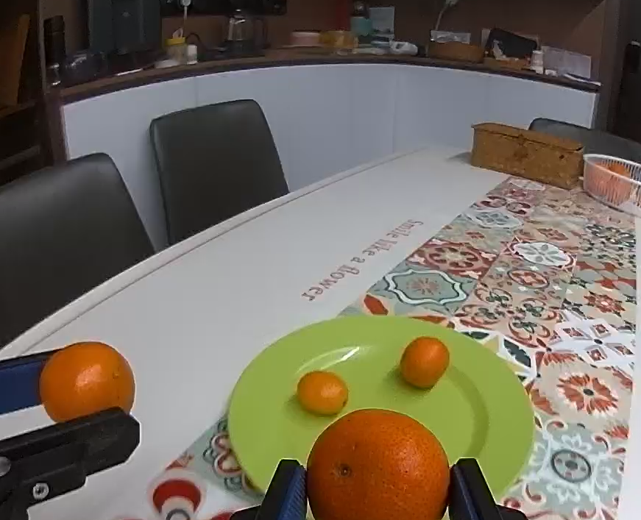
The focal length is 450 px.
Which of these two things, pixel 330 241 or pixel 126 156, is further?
pixel 126 156

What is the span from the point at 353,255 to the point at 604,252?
1.268 feet

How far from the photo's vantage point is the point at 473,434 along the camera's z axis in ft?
0.95

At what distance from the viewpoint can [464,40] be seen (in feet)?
6.59

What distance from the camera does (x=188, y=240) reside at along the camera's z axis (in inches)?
25.18

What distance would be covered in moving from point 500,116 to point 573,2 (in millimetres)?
727

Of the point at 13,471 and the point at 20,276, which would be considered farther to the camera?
the point at 20,276

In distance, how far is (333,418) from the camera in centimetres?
31.2

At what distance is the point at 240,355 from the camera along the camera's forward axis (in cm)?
39.7

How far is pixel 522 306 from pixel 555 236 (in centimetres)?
25.2

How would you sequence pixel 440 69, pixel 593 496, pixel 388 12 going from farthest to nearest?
pixel 388 12
pixel 440 69
pixel 593 496

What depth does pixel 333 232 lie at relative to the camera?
0.64 m

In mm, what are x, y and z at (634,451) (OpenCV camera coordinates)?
(239, 138, 263)

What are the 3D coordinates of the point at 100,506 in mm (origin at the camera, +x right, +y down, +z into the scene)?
(-157, 157, 250)

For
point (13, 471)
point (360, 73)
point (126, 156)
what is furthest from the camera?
point (360, 73)

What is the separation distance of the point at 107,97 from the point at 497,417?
1.04 m

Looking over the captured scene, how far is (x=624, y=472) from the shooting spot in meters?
0.25

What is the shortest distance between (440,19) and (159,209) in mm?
1731

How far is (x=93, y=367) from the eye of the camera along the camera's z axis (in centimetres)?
12.3

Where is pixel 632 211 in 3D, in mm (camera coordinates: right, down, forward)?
(630, -131, 776)

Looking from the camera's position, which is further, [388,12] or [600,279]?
[388,12]

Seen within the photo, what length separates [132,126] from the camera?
1.02 m

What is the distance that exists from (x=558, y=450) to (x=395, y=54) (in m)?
2.05
